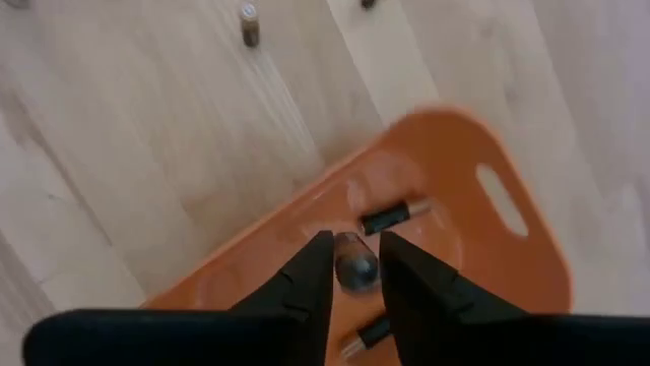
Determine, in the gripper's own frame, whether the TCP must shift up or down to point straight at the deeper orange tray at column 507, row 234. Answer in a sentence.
In the gripper frame, pointing straight at the deeper orange tray at column 507, row 234 requires the gripper to move down.

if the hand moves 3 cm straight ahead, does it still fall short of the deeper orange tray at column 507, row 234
yes

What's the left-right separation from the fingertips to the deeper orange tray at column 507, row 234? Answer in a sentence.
Laterally, the deeper orange tray at column 507, row 234 lies away from the gripper tips by 0.091 m right.

